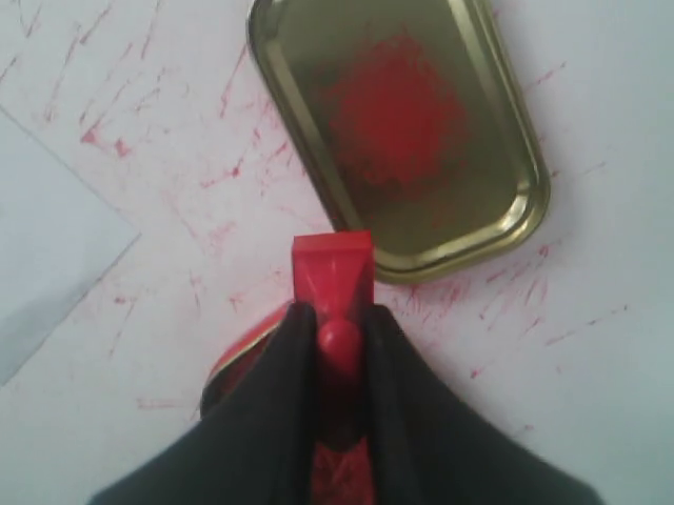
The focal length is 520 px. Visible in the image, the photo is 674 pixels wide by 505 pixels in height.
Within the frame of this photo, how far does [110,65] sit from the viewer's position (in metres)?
0.199

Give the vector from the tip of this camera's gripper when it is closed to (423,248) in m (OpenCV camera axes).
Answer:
(0.035, -0.026, 0.094)

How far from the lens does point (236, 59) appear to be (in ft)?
0.649

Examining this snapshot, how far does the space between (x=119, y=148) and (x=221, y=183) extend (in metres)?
0.042

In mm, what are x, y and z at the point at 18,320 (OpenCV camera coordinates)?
(-137, 39, 226)

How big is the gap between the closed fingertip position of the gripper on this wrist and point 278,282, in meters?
0.104

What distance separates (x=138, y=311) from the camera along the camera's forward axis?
0.735ft

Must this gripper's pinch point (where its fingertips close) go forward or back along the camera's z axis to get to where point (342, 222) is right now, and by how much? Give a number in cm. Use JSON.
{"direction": "forward", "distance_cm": 9.0}

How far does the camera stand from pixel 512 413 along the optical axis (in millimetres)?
235

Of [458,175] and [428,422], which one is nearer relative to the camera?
[428,422]

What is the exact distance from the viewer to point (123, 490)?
5.8cm

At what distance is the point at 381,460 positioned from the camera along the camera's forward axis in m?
0.083

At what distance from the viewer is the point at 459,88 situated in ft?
0.651

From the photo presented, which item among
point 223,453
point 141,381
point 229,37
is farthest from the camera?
point 141,381

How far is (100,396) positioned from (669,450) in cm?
25.9

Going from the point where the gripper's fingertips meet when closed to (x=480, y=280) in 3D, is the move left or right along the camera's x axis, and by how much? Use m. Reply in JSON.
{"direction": "right", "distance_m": 0.060}

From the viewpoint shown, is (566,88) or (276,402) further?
(566,88)

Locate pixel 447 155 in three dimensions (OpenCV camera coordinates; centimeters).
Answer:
(4.4, -2.9, 20.5)

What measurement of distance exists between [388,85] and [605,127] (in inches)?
3.41

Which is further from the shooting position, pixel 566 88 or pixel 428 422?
pixel 566 88

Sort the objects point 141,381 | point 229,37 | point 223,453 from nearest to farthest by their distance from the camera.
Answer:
point 223,453 → point 229,37 → point 141,381

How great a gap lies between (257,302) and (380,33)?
11.9cm

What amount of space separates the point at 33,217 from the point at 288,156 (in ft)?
0.352

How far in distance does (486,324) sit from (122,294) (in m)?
0.156

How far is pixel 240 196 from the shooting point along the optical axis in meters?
0.211

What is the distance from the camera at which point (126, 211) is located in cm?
21.3

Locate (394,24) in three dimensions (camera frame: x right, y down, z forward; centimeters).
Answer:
(2.2, -7.6, 19.3)
